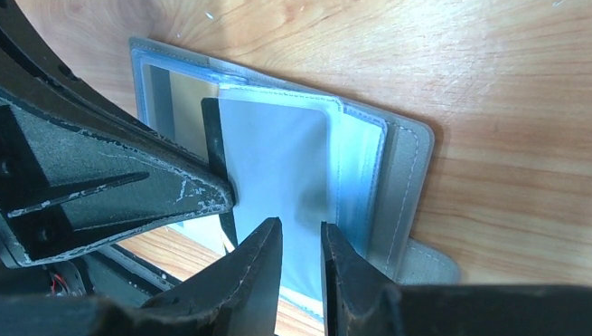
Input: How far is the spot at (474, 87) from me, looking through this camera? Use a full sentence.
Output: From where the picture was taken, the spot at (474, 87) is about 10.5 cm away.
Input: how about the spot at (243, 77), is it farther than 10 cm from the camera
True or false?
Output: true
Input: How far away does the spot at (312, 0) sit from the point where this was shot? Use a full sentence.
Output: The spot at (312, 0) has a depth from the camera of 13.0 cm.
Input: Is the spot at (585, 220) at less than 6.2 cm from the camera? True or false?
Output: false
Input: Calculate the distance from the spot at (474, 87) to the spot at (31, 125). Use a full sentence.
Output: The spot at (474, 87) and the spot at (31, 125) sit about 14.6 cm from each other.
